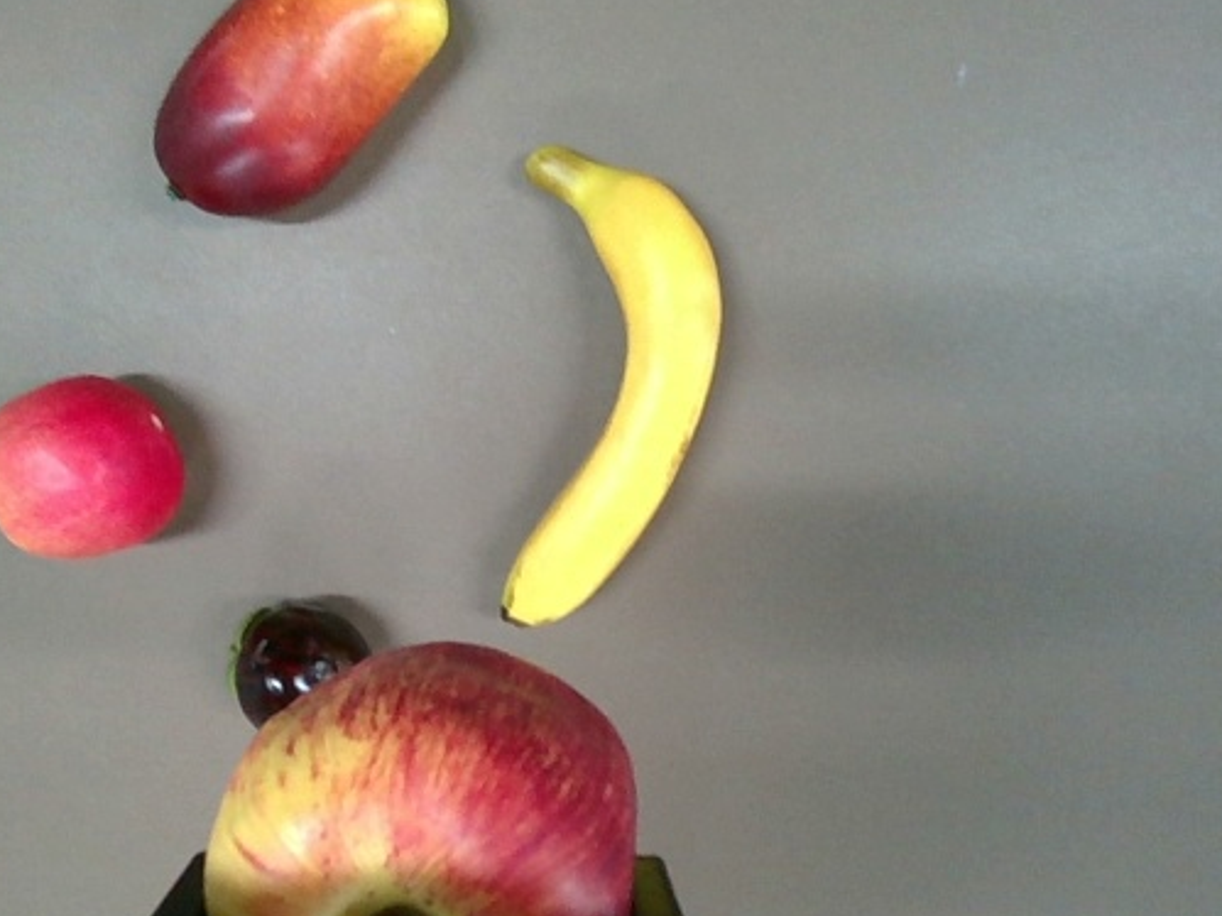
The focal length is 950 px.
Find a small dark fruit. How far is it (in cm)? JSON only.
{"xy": [295, 645], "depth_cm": 39.4}
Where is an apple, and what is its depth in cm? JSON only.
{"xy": [419, 858], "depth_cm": 12.2}
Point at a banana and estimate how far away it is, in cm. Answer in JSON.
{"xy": [655, 251], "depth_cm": 34.6}
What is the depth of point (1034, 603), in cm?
40.1
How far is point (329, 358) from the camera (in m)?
0.407
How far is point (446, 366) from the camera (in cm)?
40.2
